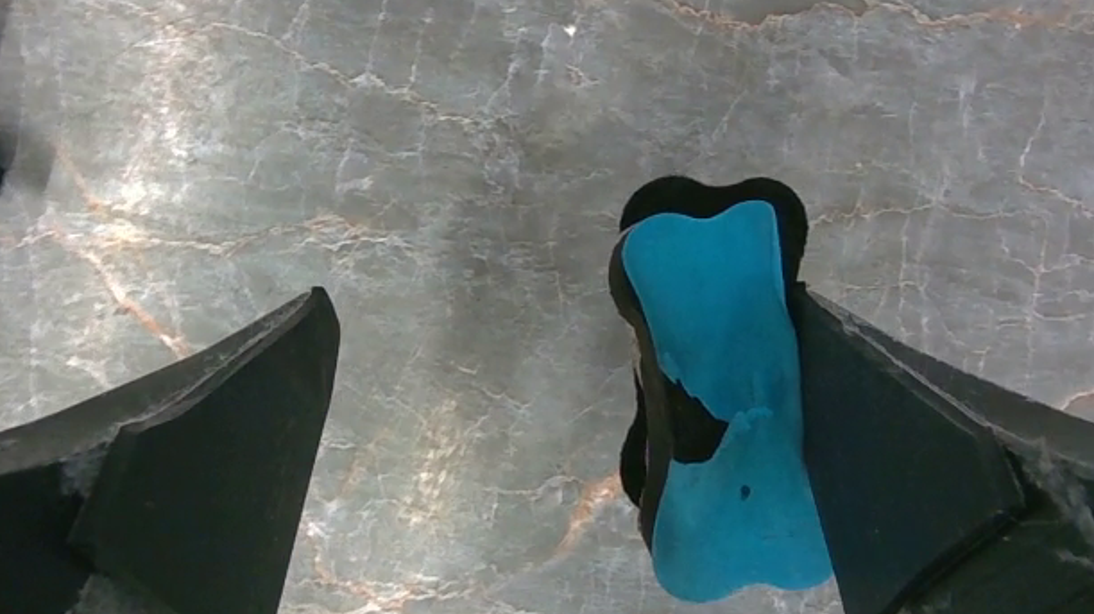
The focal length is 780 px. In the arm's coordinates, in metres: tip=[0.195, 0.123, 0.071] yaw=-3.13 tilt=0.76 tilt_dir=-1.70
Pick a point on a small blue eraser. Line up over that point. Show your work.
Small blue eraser: pixel (717, 380)
Spot straight below the gripper: (530, 249)
Gap right in the image ≈ 0.024 m
Gap up in the image ≈ -0.008 m
Image right, in the arm's axes = (cos(yaw), sin(yaw)) = (cos(-3.13), sin(-3.13)) = (-1.000, -0.012)
Image up, in the arm's axes = (-sin(yaw), cos(yaw)) = (0.012, -1.000)
Move = gap right · image right + gap up · image up = 0.024 · (-1.000, -0.012) + (-0.008) · (0.012, -1.000) = (-0.024, 0.008) m
Goal = tip + move = (0.195, 0.123) + (-0.024, 0.008) = (0.171, 0.131) m
Distance to move = √((-0.024)² + 0.008²) = 0.025 m
Lined up before the move (within 0.02 m)? 0.025 ≥ 0.02, so no
